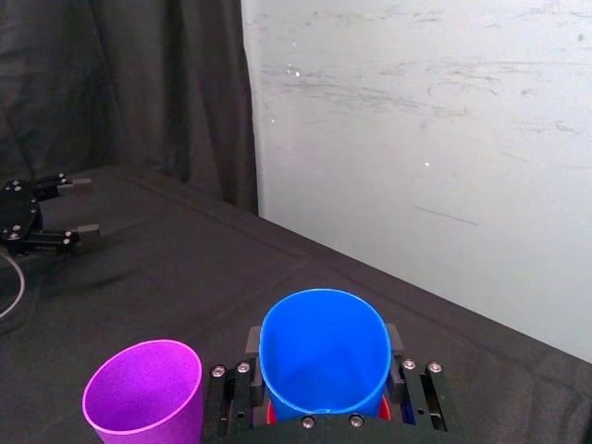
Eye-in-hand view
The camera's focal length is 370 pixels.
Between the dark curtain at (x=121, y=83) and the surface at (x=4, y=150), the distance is twenty-five centimetres.
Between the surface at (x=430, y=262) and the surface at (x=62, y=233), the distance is sixty-two centimetres.
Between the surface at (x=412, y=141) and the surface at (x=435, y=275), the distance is twenty-seven centimetres.
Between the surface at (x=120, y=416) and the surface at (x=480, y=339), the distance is thirty-one centimetres.
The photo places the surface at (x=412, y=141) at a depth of sixty-six centimetres.
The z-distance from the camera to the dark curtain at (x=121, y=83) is seventy-six centimetres.
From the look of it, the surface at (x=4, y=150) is sixty-seven centimetres from the camera.
